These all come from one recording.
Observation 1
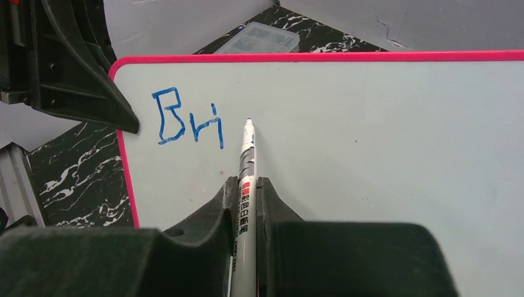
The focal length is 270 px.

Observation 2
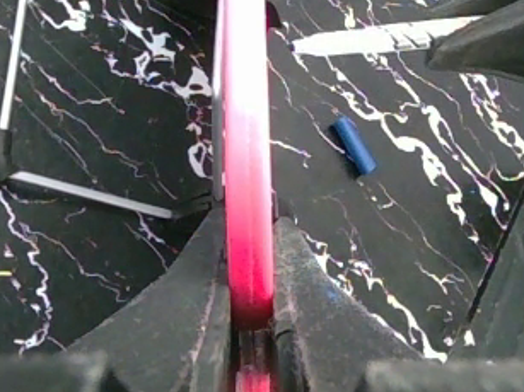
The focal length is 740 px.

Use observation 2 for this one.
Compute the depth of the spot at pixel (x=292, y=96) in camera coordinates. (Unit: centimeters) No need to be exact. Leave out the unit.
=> 50
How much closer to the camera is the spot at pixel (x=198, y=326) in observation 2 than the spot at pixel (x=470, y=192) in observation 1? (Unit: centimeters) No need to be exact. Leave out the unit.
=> 9
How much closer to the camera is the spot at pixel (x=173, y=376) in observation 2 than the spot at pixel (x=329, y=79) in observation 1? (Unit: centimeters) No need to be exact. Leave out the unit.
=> 11
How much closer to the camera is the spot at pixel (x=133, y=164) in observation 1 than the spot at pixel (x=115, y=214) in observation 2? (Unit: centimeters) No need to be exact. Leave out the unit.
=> 15
